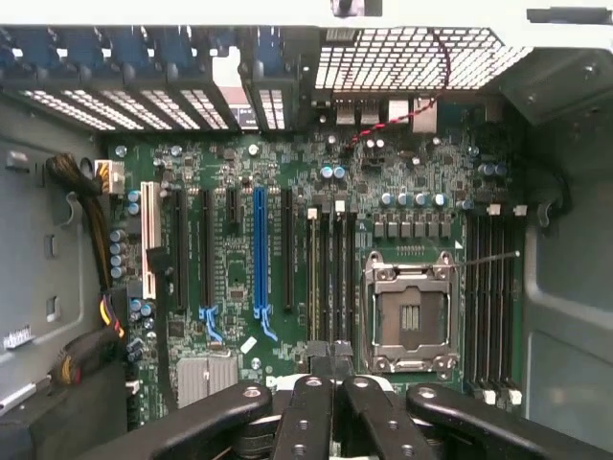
Q: Estimate, in the real 3D scene, the distance from the spot at [147, 140] to the spot at [254, 163]. I need it in cm. No need to be exact.
A: 8
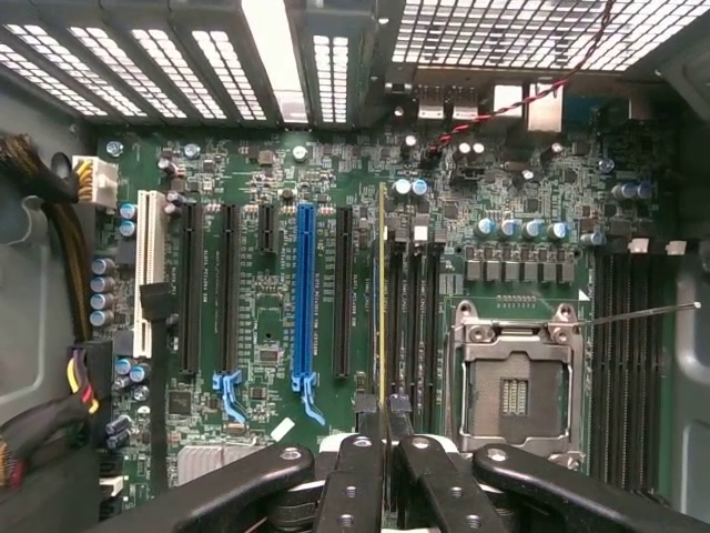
Q: Estimate, in the real 3D scene, the distance from the spot at [482, 79] to the spot at [22, 252]. I need it in cm. No need to be exact.
A: 23
